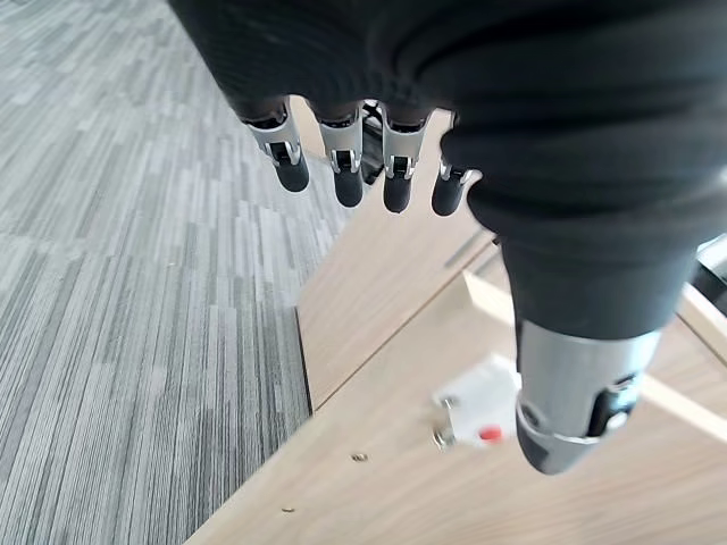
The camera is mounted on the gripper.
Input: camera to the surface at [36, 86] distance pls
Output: 35.8 inches
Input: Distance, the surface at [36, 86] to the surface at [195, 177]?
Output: 17.0 inches
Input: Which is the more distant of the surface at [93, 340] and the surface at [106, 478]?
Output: The surface at [93, 340]
